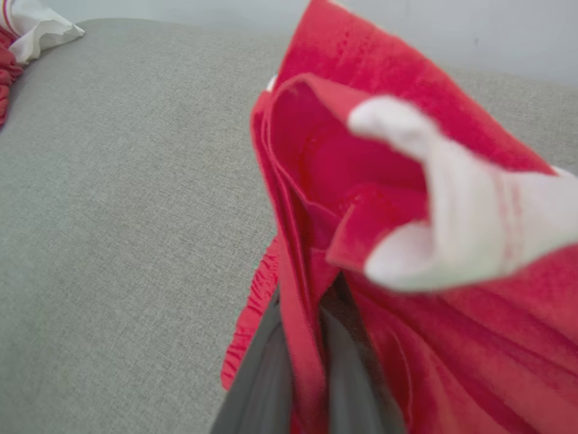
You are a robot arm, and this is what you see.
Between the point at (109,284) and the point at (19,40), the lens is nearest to the point at (109,284).
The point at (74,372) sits 7.0 in from the camera.
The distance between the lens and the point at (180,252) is 7.4 in.
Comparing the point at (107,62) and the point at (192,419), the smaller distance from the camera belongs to the point at (192,419).
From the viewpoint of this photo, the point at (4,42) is 13.9 in away.
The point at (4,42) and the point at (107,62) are 5.7 in apart.
